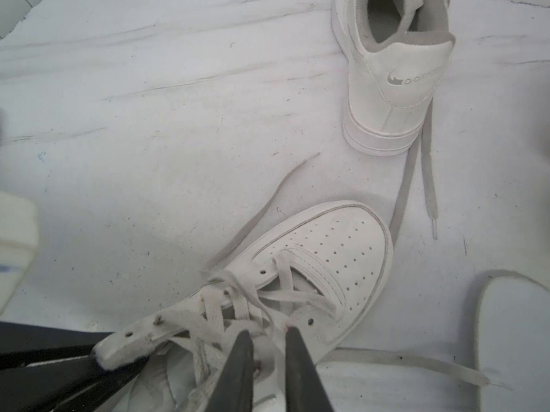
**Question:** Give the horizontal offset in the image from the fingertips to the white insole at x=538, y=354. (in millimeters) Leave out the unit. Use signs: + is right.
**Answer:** 202

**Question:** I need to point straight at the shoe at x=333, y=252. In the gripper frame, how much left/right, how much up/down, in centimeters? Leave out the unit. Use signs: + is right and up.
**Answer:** 4.7, -3.5

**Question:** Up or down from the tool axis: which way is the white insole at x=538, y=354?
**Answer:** down

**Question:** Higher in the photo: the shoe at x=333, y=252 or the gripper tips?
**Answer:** the shoe at x=333, y=252

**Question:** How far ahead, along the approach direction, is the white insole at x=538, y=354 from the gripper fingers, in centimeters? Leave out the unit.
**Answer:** 6.6

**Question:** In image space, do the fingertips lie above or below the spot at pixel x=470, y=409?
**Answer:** above

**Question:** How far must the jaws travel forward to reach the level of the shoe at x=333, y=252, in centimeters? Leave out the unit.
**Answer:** 9.3

